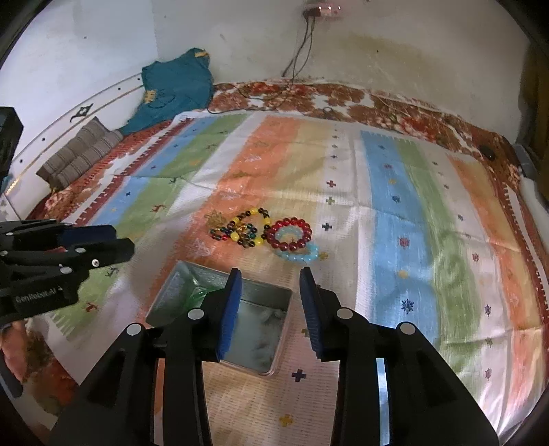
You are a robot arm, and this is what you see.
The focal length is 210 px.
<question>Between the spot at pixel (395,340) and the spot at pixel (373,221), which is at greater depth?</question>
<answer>the spot at pixel (373,221)</answer>
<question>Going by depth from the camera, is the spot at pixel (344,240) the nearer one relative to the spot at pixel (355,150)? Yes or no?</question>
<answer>yes</answer>
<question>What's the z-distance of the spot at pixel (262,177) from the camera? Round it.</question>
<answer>17 in</answer>
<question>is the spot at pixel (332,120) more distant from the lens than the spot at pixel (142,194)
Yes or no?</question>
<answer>yes</answer>
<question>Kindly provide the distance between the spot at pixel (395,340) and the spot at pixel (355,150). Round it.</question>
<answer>21 in</answer>
